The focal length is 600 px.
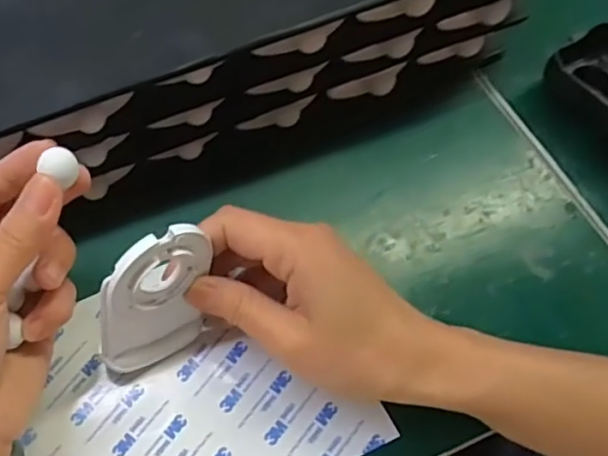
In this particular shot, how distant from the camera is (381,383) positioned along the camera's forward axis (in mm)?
267

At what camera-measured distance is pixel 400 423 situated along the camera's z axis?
12.21 inches

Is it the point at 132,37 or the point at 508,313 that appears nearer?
the point at 132,37

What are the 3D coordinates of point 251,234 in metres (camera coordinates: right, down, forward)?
(-0.025, 0.004, 0.272)

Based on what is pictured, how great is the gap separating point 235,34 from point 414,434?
0.213 metres

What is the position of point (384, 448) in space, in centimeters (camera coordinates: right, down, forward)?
(3.9, 11.1, 30.6)

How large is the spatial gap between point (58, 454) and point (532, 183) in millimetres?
308

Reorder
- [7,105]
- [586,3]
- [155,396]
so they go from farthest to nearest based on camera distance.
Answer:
[586,3] > [155,396] > [7,105]

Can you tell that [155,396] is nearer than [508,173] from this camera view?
Yes

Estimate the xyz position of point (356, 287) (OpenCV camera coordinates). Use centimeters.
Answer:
(2.0, 2.7, 26.8)

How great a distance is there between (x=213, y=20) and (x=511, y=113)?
8.06 inches

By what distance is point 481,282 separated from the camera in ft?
1.181

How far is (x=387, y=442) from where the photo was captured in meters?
0.306

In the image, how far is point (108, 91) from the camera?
0.279 meters

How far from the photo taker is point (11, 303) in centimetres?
24.4

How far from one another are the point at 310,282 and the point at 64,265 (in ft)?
0.351

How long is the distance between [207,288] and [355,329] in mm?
69

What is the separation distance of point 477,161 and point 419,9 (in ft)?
0.320

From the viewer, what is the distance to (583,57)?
0.436 meters

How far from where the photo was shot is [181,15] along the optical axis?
0.984ft

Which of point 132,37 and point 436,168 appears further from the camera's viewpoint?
point 436,168

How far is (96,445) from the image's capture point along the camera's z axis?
27.6 cm

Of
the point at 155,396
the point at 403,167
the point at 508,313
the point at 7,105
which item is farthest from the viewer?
the point at 403,167
